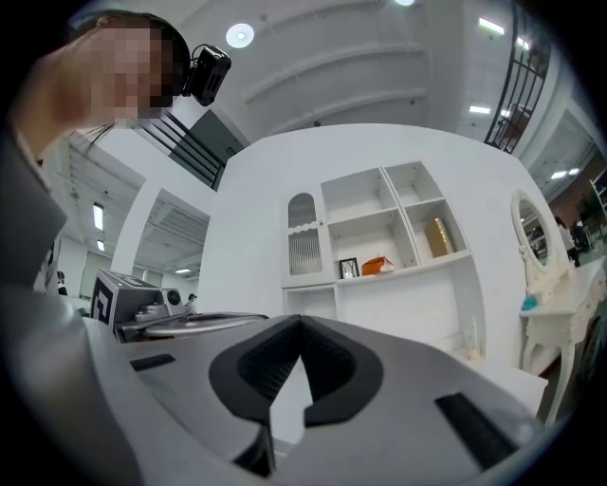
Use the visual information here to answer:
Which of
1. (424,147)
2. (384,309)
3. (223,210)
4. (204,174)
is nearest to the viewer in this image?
(384,309)

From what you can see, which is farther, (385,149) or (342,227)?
(385,149)

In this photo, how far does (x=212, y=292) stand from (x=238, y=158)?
2.17 metres

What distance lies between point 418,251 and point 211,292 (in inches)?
66.56

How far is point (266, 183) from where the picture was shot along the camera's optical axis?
1.49 m

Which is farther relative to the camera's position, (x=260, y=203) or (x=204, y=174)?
(x=204, y=174)

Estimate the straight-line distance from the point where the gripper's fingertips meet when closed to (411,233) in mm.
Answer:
701

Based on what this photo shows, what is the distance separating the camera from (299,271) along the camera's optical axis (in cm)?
72.1

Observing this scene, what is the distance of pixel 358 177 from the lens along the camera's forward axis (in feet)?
2.70

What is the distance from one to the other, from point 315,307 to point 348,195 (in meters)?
0.80

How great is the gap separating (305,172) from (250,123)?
3.04m

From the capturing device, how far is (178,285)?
4.22 m

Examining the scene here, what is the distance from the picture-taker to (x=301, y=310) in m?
0.86

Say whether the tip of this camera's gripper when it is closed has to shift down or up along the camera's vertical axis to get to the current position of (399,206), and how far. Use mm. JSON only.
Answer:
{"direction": "up", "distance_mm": 238}

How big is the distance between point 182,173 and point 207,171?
63.6 cm

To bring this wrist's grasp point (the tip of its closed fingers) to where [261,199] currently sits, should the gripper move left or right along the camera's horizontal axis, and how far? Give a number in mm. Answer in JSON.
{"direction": "left", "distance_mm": 430}

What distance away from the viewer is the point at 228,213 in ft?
5.23

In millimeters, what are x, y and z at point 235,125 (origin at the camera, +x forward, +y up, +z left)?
(2611, 2742, 1588)

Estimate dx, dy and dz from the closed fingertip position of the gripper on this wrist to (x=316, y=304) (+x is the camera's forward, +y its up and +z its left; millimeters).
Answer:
(745, -331, -86)

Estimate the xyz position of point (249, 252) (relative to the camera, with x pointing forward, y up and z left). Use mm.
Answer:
(1215, -89, 473)

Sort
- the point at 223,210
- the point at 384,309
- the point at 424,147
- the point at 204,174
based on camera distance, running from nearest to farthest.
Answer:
the point at 384,309 → the point at 424,147 → the point at 223,210 → the point at 204,174

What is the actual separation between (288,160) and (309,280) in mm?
1393

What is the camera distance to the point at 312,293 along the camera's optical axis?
881 mm

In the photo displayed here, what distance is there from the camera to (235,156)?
7.360 ft

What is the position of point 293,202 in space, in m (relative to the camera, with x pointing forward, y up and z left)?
(0.888, 0.255, 0.064)

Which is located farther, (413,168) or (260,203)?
(260,203)

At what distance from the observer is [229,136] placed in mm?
2808
